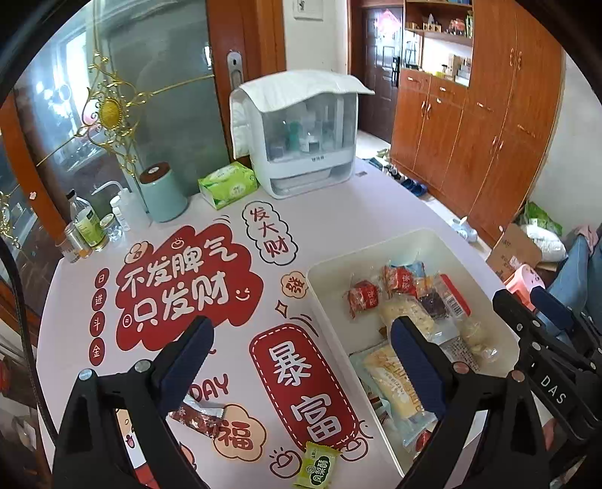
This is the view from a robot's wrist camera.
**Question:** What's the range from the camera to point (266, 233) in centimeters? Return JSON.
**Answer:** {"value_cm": 47.4}

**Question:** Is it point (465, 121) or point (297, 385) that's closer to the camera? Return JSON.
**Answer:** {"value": "point (297, 385)"}

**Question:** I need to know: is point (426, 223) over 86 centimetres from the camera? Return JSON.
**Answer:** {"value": false}

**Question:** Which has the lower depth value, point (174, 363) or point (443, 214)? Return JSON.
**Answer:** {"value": "point (174, 363)"}

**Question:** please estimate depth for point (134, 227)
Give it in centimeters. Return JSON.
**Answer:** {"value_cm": 49.1}

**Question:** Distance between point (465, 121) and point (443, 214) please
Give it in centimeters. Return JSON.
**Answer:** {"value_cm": 77.1}

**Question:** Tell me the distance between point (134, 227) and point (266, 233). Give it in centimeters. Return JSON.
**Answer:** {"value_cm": 36.5}

